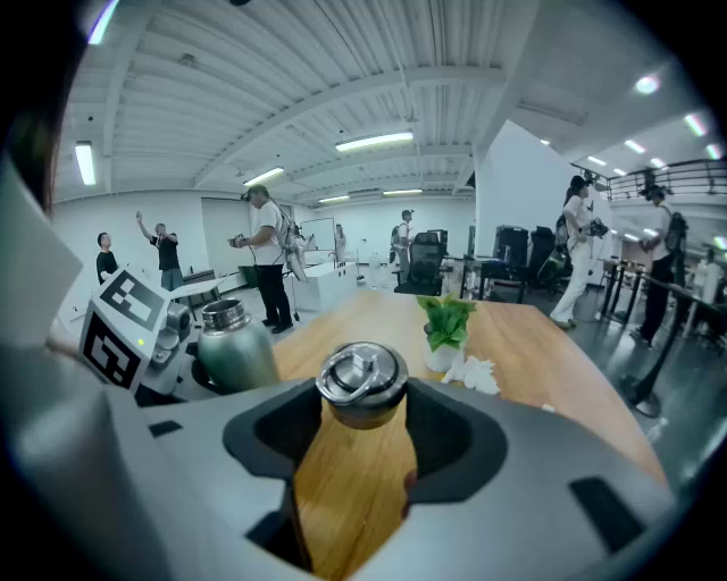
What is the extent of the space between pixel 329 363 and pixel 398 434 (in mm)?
251

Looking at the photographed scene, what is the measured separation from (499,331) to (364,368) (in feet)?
2.06

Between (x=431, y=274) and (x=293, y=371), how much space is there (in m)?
2.13

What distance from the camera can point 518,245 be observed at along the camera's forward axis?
219.9 cm

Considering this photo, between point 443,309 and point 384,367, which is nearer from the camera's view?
point 384,367

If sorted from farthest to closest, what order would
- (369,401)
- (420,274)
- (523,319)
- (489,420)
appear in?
(420,274) → (523,319) → (369,401) → (489,420)

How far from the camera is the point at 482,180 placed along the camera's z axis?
88.94 inches

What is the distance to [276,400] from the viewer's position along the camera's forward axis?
6.9cm

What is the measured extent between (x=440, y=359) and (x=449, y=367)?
0.102 ft

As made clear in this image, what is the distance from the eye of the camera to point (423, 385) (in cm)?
9.0

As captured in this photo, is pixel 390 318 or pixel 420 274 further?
pixel 420 274

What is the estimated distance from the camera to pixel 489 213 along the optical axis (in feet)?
7.87

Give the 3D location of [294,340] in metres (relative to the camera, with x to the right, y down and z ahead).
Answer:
(-0.234, 0.162, 0.543)

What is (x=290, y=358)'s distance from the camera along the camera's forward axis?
1.494ft

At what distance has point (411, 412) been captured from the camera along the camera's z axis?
9.4 centimetres

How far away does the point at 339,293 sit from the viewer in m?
3.20

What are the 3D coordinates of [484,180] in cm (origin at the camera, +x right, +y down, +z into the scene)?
(202.1, -189.3, 224.0)

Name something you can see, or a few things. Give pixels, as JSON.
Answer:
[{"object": "cup", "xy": [236, 346]}]
